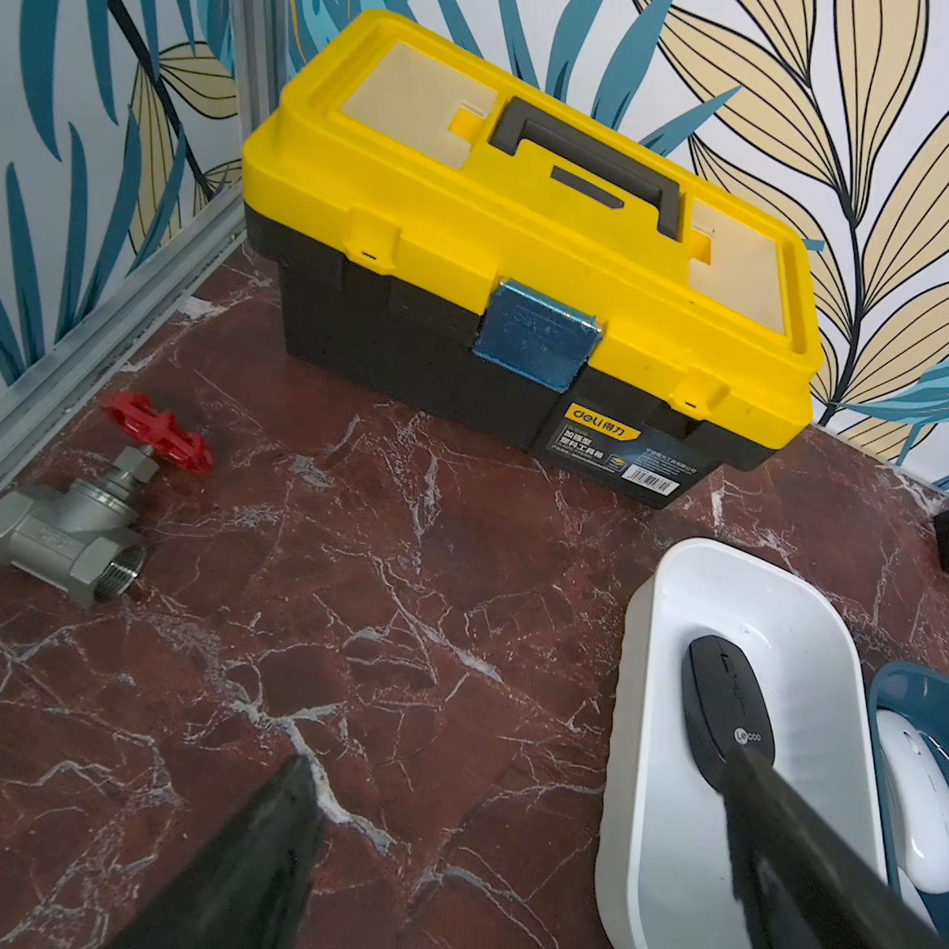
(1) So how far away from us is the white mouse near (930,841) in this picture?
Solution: 14.6 inches
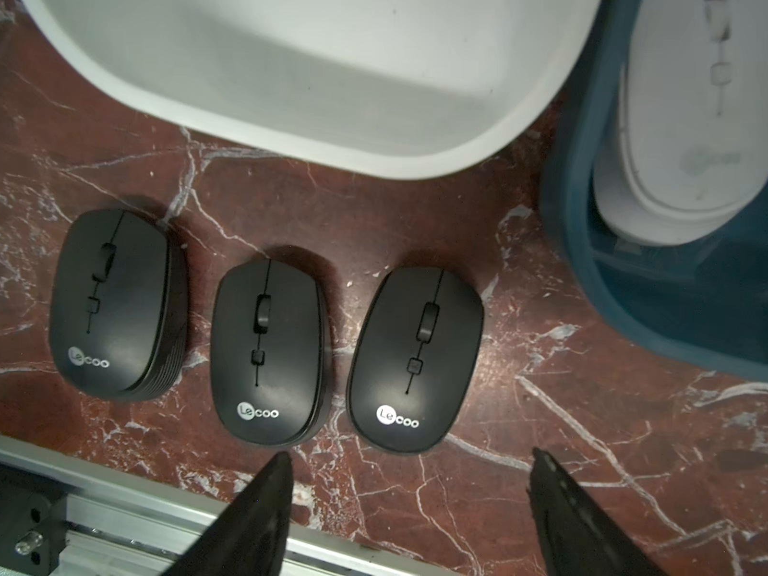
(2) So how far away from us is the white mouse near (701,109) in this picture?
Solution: 4.5 inches
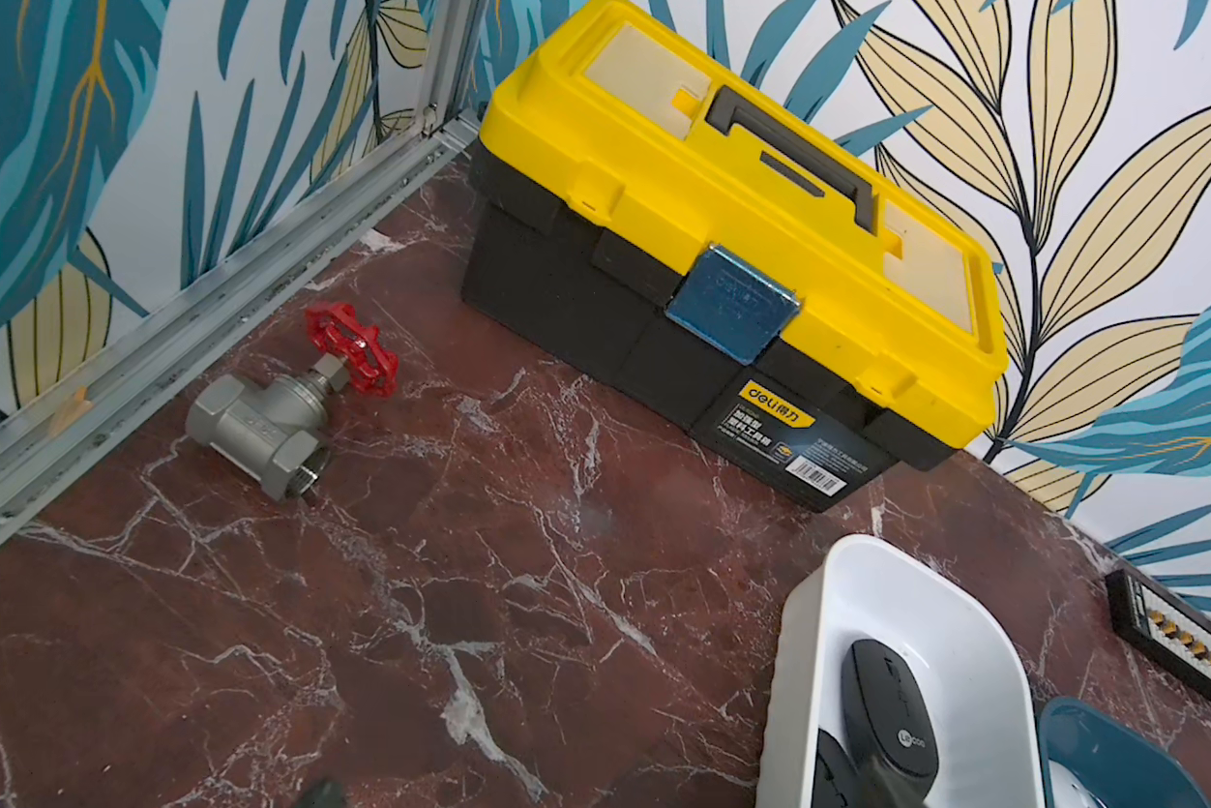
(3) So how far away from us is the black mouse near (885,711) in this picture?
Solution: 16.6 inches
